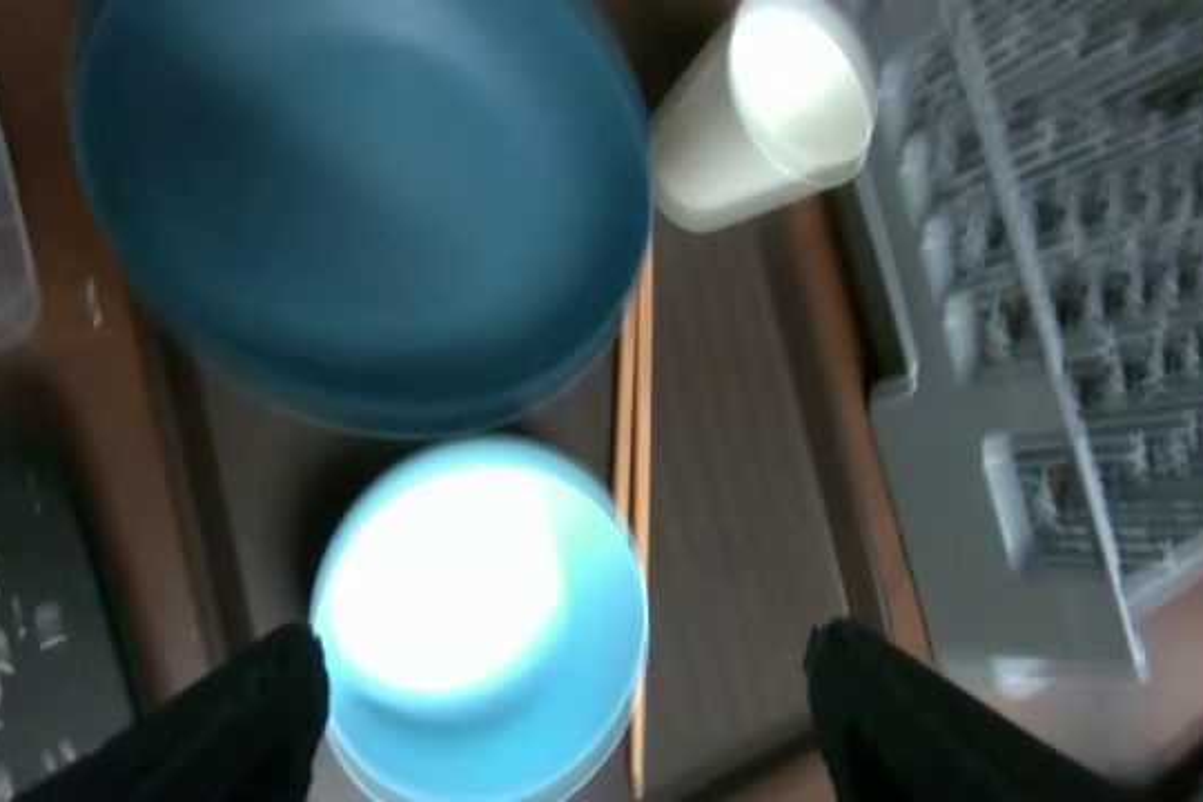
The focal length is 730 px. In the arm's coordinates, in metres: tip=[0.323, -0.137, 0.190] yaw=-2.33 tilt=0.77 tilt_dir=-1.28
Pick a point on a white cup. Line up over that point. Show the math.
White cup: at (767, 112)
Where the gripper would land: (341, 587)
Offset right in the picture ≈ 0.153 m
Offset up in the picture ≈ 0.193 m
Picture right, in the arm's axes = (cos(yaw), sin(yaw)) = (cos(-2.33), sin(-2.33)) = (-0.688, -0.725)
Picture up, in the arm's axes = (-sin(yaw), cos(yaw)) = (0.725, -0.688)
Move = offset right * picture right + offset up * picture up = 0.153 * (-0.688, -0.725) + 0.193 * (0.725, -0.688) = (0.035, -0.244) m
New position = tip + move = (0.323, -0.137) + (0.035, -0.244) = (0.358, -0.381) m
Distance to move = sqrt(0.035^2 + (-0.244)^2) = 0.246 m
Lined up already (within 0.02 m)? 0.246 >= 0.02, so no
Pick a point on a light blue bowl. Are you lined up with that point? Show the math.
Light blue bowl: at (504, 738)
Where the gripper would land: (341, 587)
Offset right in the picture ≈ 0.062 m
Offset up in the picture ≈ -0.055 m
Picture right, in the arm's axes = (cos(yaw), sin(yaw)) = (cos(-2.33), sin(-2.33)) = (-0.688, -0.725)
Picture up, in the arm's axes = (-sin(yaw), cos(yaw)) = (0.725, -0.688)
Move = offset right * picture right + offset up * picture up = 0.062 * (-0.688, -0.725) + (-0.055) * (0.725, -0.688) = (-0.083, -0.007) m
New position = tip + move = (0.323, -0.137) + (-0.083, -0.007) = (0.240, -0.144) m
Distance to move = sqrt((-0.083)^2 + (-0.007)^2) = 0.083 m
Lined up (within 0.02 m)? 0.083 >= 0.02, so no
